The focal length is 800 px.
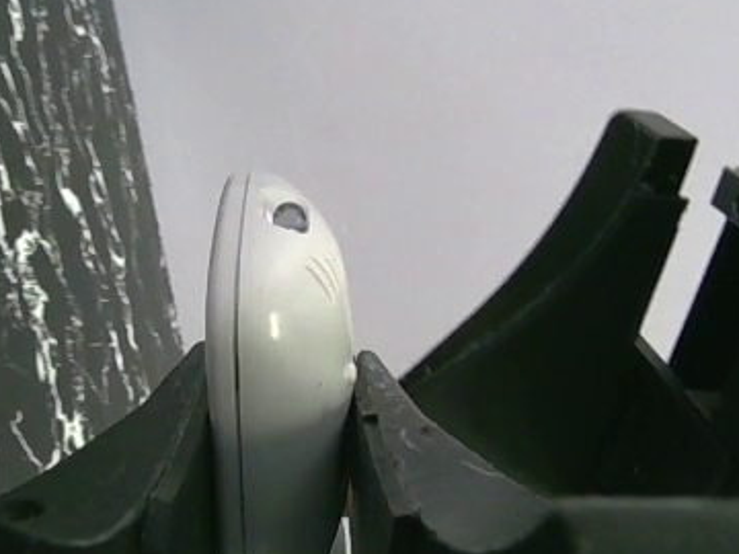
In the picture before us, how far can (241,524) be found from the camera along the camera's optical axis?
0.354 ft

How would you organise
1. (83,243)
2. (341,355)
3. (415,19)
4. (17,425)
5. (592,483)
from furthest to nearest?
(415,19) > (83,243) > (17,425) > (592,483) > (341,355)

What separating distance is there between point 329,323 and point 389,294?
64.7 cm

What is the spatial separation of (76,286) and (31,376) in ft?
0.30

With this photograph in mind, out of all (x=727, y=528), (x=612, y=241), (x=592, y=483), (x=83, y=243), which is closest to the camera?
(x=727, y=528)

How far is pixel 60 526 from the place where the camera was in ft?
0.22

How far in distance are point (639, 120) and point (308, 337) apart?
0.11 m

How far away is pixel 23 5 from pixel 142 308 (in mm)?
239

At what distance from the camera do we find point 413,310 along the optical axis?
0.76m

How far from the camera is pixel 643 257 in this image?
0.595 ft

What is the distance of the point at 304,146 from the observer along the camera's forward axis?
740mm

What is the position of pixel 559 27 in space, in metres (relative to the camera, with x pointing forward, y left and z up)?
(0.727, -0.168, 0.223)

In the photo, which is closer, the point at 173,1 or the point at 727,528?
the point at 727,528

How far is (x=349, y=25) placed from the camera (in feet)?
2.39

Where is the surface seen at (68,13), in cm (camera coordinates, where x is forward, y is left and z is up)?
(55.6, 21.7, 19.1)

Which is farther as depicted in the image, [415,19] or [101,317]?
[415,19]

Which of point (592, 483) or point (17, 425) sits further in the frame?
point (17, 425)

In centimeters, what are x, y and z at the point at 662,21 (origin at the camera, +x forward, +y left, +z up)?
(72.4, -25.6, 22.6)

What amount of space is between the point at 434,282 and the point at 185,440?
0.66 meters

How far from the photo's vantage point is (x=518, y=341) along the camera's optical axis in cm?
18.4

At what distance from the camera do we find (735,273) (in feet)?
0.61

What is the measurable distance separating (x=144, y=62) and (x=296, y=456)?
26.25 inches

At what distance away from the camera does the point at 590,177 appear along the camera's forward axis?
0.18 metres
